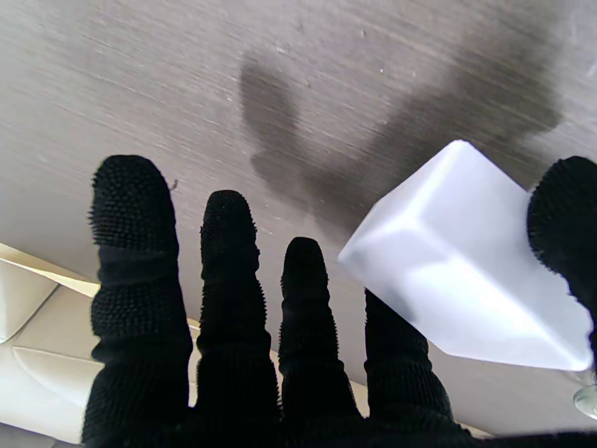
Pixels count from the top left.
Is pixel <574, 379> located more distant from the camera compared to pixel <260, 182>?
Yep

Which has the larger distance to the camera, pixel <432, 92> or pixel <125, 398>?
pixel <432, 92>

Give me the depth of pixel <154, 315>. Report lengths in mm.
74

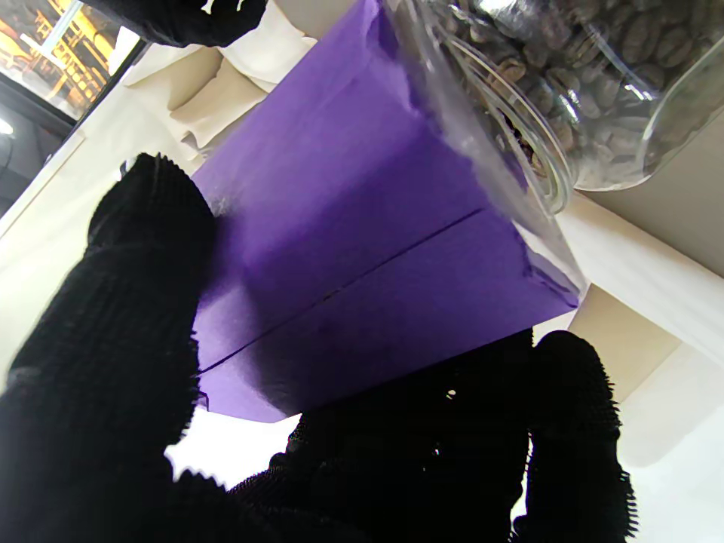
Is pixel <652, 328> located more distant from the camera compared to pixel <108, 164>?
Nope

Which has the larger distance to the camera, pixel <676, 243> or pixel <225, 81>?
pixel <225, 81>

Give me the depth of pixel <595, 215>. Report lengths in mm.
455

